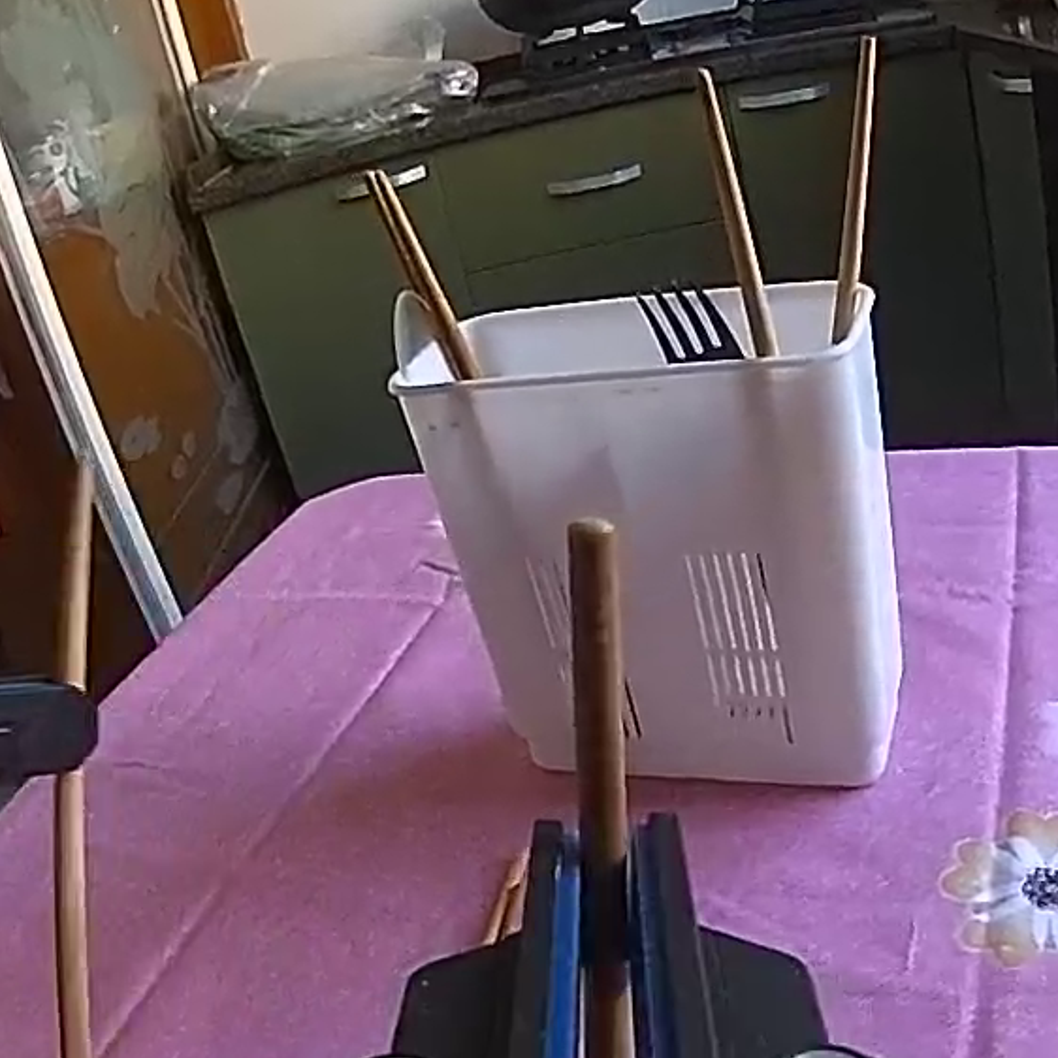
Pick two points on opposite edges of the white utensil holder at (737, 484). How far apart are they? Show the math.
Actual span ≈ 15.8 cm
Edge pixels: (640, 311), (654, 774)
Apparent span = √((654 - 640)² + (774 - 311)²) = 463 px
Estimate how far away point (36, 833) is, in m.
0.460
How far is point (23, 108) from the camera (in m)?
1.306
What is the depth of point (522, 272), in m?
1.834
